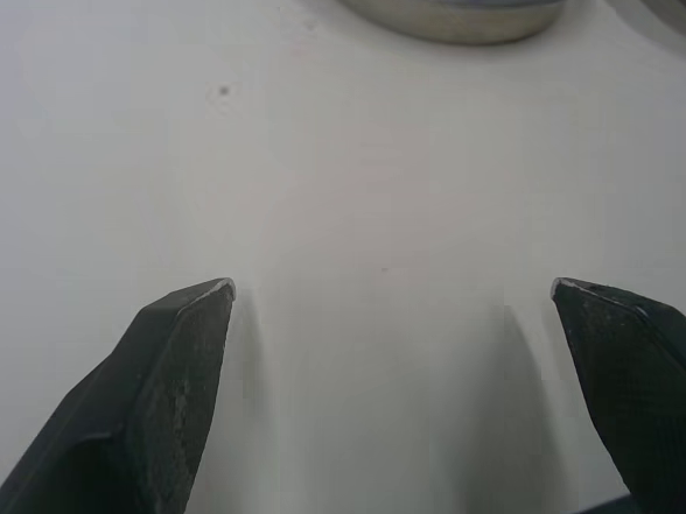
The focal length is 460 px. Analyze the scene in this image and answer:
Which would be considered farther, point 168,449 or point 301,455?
point 301,455

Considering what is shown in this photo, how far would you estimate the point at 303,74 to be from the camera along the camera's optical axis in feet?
0.454

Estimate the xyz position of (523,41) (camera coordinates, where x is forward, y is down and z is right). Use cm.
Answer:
(15.5, -7.5, 6.2)

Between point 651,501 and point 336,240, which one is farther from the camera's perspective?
point 336,240

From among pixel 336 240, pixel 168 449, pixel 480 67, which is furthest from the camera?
pixel 480 67

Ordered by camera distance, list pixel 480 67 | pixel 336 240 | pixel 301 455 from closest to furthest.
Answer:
pixel 301 455 < pixel 336 240 < pixel 480 67

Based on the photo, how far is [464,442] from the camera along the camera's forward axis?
0.096 m

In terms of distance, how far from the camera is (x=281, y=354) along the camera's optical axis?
0.338ft

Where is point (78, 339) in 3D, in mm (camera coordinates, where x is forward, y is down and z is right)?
(99, 18, -56)

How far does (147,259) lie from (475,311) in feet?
0.256

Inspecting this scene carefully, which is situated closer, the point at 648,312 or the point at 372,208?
the point at 648,312

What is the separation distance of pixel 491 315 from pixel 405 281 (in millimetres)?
22

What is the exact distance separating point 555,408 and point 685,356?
4.1 centimetres

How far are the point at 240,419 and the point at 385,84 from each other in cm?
10.2

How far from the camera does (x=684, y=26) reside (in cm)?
16.6

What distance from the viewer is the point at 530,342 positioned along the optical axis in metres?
0.106

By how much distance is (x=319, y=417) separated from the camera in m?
0.098

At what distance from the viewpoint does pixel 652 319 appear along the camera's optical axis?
0.230 feet

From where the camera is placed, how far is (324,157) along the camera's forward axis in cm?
12.6

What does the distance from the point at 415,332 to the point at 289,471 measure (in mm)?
40

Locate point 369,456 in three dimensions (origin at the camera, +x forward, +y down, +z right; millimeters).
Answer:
(95, 41, 5)

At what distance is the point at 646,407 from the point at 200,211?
10.0 cm

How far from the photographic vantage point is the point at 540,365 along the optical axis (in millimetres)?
103
